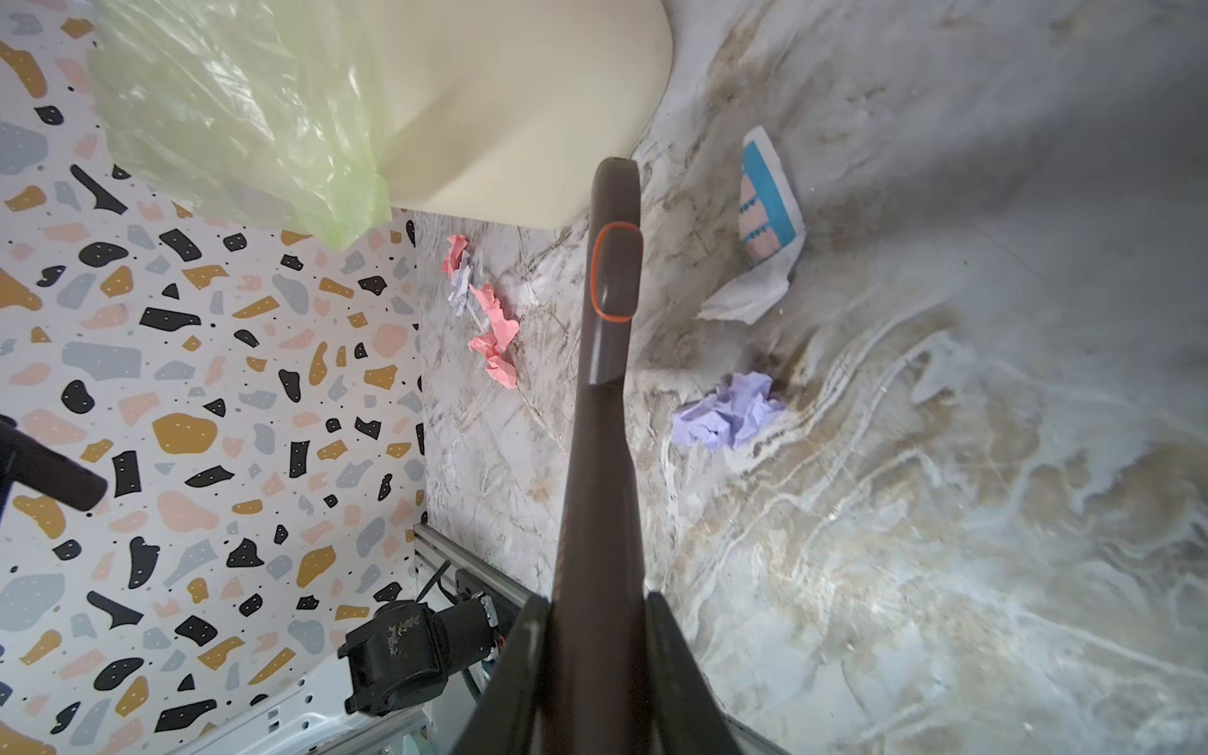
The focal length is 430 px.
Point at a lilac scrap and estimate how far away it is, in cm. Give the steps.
Location: (727, 418)
Edges: (711, 394), (744, 442)
Span in pixels = sqrt((744 - 711)**2 + (442 - 394)**2) = 58 px
Real span ~ 3.2 cm
Distance from the camera = focal length * real span / span in pixels = 430 * 3.2 / 58 = 23.7 cm
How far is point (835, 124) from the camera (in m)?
0.212
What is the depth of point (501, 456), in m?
0.498
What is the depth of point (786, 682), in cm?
23.7
